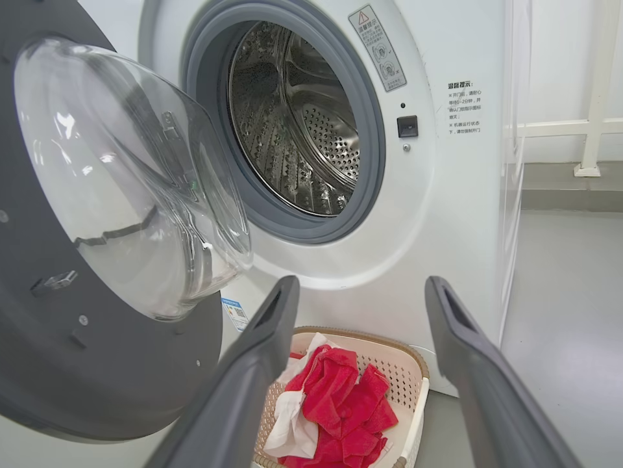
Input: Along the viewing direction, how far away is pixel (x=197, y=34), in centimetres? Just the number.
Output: 42.3
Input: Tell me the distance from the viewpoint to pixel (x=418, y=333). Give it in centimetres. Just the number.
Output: 46.0
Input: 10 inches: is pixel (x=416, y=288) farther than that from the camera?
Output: yes
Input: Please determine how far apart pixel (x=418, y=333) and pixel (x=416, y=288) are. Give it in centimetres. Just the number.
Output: 9.0
